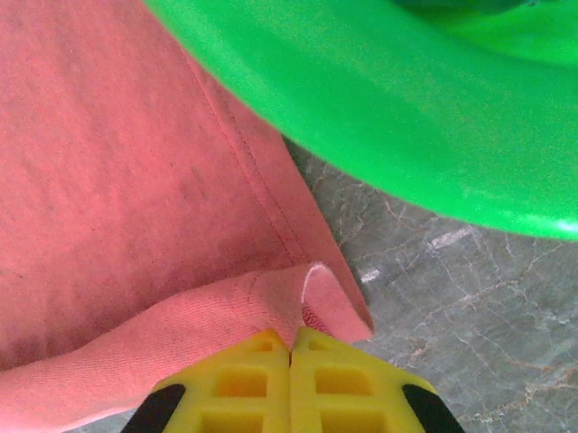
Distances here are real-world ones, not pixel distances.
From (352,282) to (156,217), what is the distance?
0.088 metres

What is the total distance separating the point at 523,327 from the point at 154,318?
15.5cm

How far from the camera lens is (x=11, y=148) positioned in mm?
144

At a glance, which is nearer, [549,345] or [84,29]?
[84,29]

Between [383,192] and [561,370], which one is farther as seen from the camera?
[561,370]

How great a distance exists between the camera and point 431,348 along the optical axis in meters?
0.161

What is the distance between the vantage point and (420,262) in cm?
14.7

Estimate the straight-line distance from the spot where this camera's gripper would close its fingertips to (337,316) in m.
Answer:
0.052

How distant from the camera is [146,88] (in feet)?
0.433

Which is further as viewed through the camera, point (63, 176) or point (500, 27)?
point (63, 176)

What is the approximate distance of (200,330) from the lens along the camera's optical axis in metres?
0.124

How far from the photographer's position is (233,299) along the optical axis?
118mm

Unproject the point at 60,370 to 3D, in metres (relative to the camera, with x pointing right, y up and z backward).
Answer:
(-0.097, -0.066, -0.146)

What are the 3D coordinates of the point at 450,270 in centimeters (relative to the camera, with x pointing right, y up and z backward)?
(6.6, -2.4, -14.7)

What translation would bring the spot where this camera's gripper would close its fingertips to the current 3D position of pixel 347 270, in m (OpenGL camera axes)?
(0.022, 0.011, -0.054)

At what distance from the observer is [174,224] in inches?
5.90

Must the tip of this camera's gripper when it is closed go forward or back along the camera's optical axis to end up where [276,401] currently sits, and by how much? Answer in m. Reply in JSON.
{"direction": "back", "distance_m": 0.034}

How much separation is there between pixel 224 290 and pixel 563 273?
0.447 ft

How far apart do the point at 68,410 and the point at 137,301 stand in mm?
51

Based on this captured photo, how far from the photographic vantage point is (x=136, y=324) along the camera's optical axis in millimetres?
139

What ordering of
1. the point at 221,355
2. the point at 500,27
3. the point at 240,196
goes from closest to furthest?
the point at 221,355
the point at 500,27
the point at 240,196

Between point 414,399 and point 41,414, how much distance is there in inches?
6.49

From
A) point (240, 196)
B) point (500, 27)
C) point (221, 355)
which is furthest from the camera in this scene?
point (240, 196)

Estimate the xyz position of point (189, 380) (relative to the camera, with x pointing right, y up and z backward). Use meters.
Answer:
(-0.019, -0.031, -0.065)

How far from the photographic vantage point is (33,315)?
0.173 m

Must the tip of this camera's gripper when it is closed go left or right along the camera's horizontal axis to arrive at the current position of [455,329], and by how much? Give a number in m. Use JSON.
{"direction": "right", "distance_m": 0.072}
